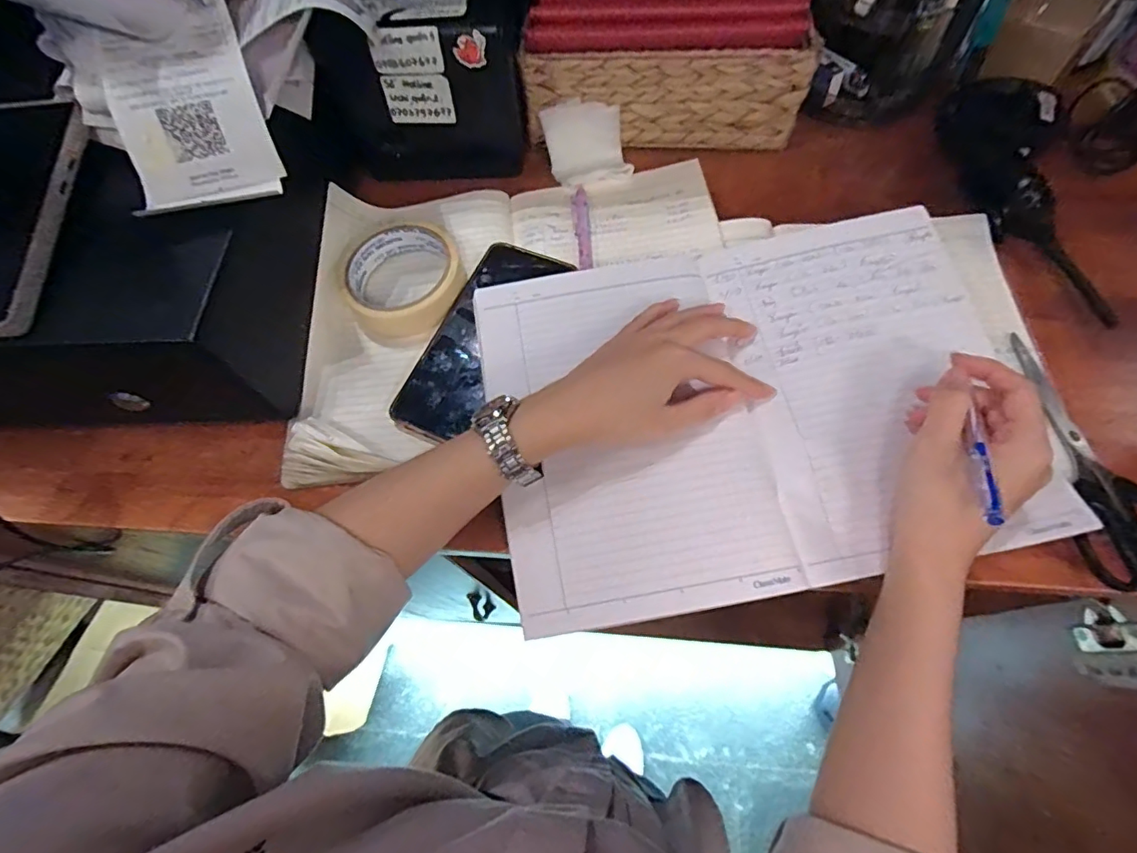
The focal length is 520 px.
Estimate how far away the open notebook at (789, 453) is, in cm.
35.6
